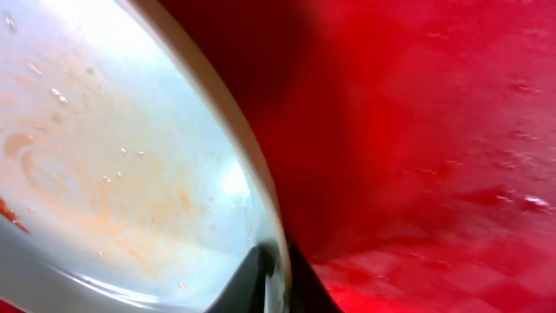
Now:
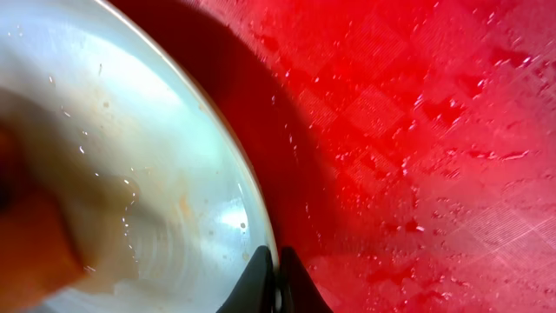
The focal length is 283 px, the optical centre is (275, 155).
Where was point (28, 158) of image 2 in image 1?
out of view
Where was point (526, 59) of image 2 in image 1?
out of view
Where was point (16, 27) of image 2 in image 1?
out of view
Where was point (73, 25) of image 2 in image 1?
out of view
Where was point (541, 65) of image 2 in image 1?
out of view
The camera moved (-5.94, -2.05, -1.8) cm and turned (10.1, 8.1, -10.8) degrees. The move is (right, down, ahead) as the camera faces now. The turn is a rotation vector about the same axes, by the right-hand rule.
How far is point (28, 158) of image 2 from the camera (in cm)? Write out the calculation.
Match in image 1: out of view, so can't triangulate
Depth by eye ~ 10.9 cm
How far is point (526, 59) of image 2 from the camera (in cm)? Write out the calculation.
Match in image 1: out of view, so can't triangulate
Depth by eye ~ 6.7 cm
